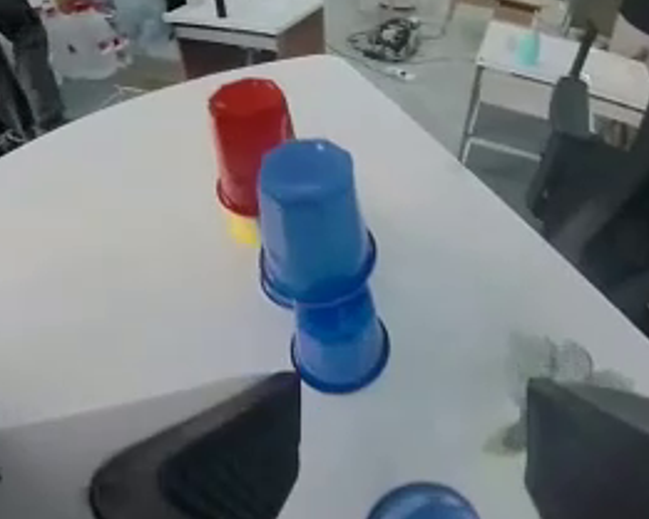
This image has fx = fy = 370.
Please give distance of the red cup at [247, 142] from pixel [433, 266]. Roughly is fine. Tell me briefly.
=> Going straight from the red cup at [247, 142] to pixel [433, 266] covers 19 cm.
Please give distance of pixel [376, 45] from pixel [187, 296]. Roughly is fine. Tell me briefly.
=> Going straight from pixel [376, 45] to pixel [187, 296] covers 282 cm.
Please give distance of pixel [501, 140] from pixel [167, 8]. Roughly is fine. Tell me briefly.
=> Going straight from pixel [501, 140] to pixel [167, 8] covers 313 cm.
